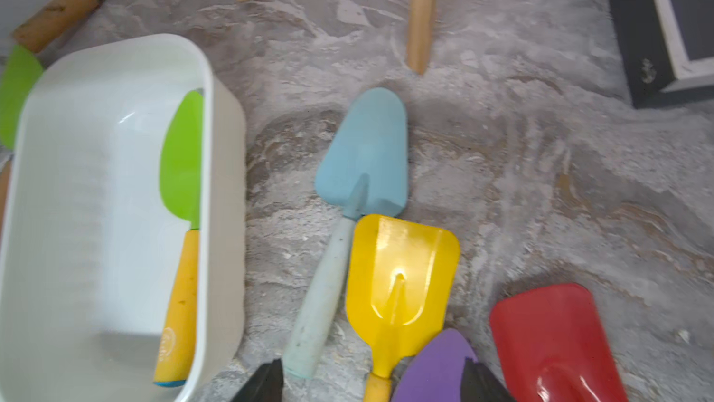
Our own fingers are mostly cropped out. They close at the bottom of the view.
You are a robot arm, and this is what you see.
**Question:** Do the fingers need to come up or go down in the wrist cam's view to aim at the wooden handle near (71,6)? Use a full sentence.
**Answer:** To face the wooden handle near (71,6) head-on, the arm should shift in its camera frame up.

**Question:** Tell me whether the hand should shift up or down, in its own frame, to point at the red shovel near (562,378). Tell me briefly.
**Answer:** It's down in the gripper's frame.

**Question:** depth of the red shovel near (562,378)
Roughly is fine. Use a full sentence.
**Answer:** From the viewpoint of this photo, the red shovel near (562,378) is 204mm away.

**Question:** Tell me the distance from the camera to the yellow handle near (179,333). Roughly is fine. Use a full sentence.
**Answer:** The distance from the camera to the yellow handle near (179,333) is 222mm.

